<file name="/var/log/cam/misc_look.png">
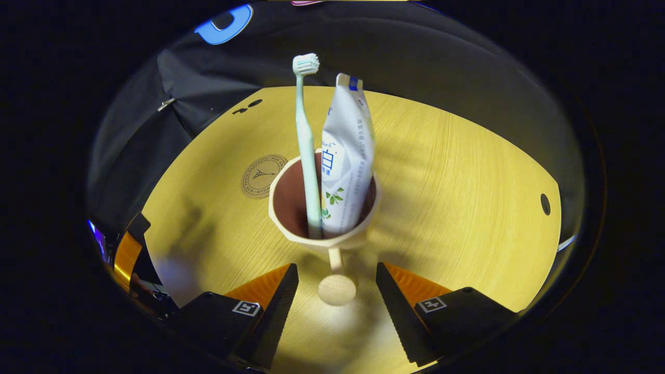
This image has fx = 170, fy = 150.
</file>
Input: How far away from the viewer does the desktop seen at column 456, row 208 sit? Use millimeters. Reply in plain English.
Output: The z-distance from the camera to the desktop seen at column 456, row 208 is 171 mm.
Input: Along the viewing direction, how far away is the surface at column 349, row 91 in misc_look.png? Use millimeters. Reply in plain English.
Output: From where the picture was taken, the surface at column 349, row 91 in misc_look.png is about 75 mm away.
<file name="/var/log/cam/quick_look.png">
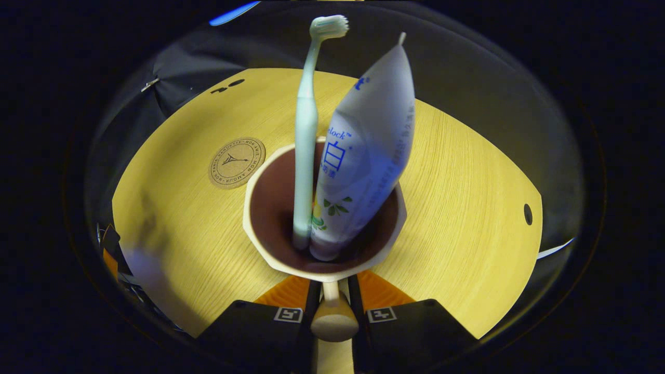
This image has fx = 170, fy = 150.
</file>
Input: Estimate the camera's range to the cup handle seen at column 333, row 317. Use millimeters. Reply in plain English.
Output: From where the picture was taken, the cup handle seen at column 333, row 317 is about 58 mm away.
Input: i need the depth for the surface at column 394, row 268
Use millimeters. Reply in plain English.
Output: Seen from the camera, the surface at column 394, row 268 lies at a depth of 143 mm.
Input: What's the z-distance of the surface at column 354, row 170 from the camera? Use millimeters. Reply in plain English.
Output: In camera coordinates, the surface at column 354, row 170 has a depth of 65 mm.
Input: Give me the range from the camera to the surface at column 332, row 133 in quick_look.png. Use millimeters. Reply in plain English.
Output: Along the camera's viewing axis, the surface at column 332, row 133 in quick_look.png is 65 mm out.
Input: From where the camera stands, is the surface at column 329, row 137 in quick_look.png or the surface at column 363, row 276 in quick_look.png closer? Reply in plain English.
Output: Comparing the surface at column 329, row 137 in quick_look.png with the surface at column 363, row 276 in quick_look.png, the nearer to the camera is the surface at column 329, row 137 in quick_look.png.
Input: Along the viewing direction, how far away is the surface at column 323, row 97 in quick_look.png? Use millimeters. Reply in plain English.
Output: Seen from the camera, the surface at column 323, row 97 in quick_look.png lies at a depth of 267 mm.
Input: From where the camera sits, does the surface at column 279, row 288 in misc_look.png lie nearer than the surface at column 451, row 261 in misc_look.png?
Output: yep
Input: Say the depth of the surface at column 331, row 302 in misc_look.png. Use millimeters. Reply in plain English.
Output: Relative to the camera, the surface at column 331, row 302 in misc_look.png sits at a depth of 67 mm.
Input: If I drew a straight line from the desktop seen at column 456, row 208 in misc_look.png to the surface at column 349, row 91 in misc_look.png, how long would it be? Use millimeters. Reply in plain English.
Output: The estimated distance from the surface at column 349, row 91 in misc_look.png to the desktop seen at column 456, row 208 in misc_look.png is 197 mm.
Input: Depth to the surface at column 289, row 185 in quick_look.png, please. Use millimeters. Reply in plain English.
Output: The range from the camera to the surface at column 289, row 185 in quick_look.png is 103 mm.
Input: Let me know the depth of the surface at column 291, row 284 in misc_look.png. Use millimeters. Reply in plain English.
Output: The estimated depth of the surface at column 291, row 284 in misc_look.png from the camera is 109 mm.
